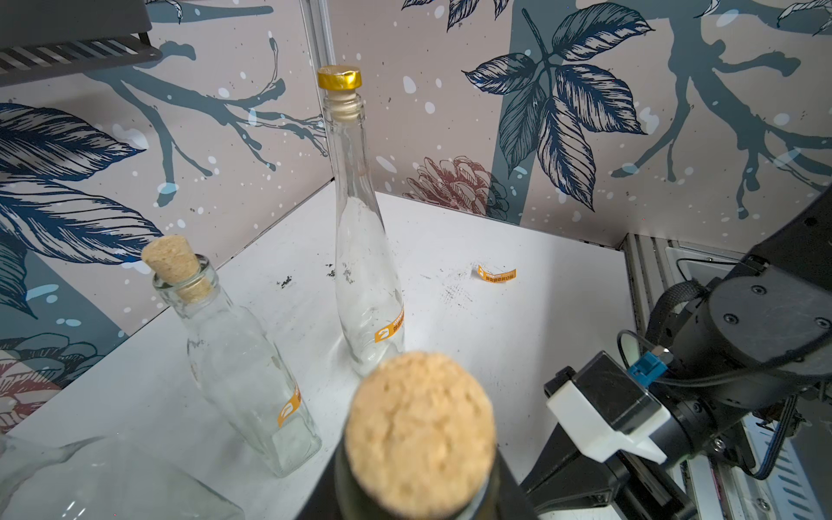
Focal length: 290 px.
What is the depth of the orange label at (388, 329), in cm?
31.3
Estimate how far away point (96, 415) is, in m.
0.364
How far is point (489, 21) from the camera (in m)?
0.496
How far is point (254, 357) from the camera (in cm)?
21.2
